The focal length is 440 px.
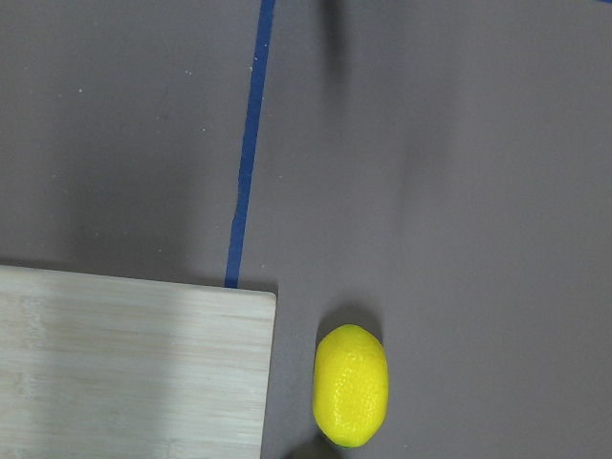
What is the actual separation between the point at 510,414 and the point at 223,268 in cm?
25.7

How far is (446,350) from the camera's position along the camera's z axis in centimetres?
34.8

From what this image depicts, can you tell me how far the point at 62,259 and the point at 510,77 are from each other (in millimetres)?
361

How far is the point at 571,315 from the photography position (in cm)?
35.2

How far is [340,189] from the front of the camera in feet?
1.09

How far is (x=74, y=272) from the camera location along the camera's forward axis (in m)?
0.33

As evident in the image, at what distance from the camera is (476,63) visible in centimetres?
33.1

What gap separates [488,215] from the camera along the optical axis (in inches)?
13.44

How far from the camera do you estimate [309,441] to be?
0.35m

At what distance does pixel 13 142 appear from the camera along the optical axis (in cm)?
31.8

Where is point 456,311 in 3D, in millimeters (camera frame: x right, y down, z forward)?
(117, 65, 346)

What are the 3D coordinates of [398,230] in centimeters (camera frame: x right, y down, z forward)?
(7.0, 0.2, 33.8)

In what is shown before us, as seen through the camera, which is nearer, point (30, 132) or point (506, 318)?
point (30, 132)

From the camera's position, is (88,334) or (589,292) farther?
(589,292)

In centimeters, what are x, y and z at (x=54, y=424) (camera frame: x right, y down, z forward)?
(-18.5, 14.4, 32.2)

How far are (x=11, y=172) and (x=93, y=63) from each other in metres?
0.10

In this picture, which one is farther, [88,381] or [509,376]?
[509,376]

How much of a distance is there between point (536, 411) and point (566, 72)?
268mm

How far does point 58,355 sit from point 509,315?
1.118ft

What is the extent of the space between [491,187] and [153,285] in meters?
0.26

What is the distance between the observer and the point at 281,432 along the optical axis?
34.6 centimetres
